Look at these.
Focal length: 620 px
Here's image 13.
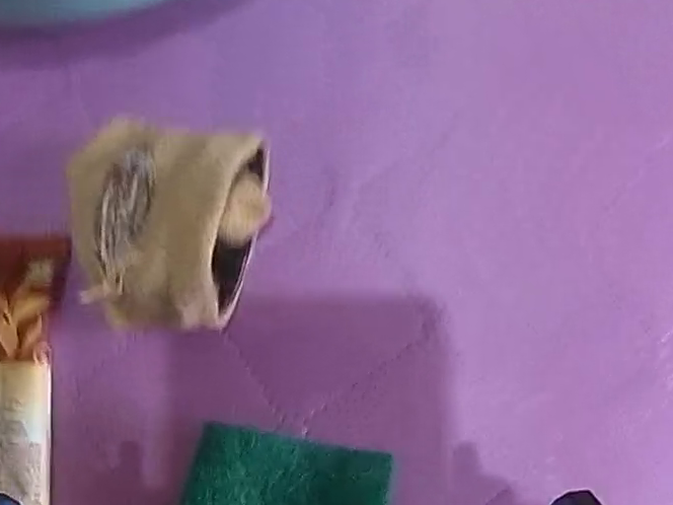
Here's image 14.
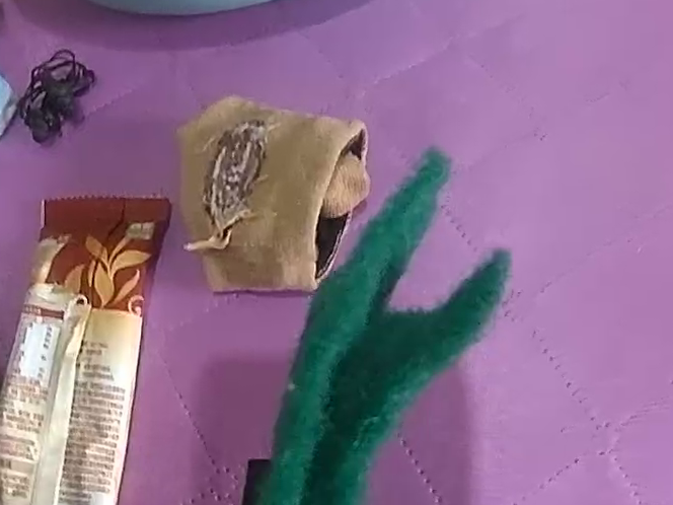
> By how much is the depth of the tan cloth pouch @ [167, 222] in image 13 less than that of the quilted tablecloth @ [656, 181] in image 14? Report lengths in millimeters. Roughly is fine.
45
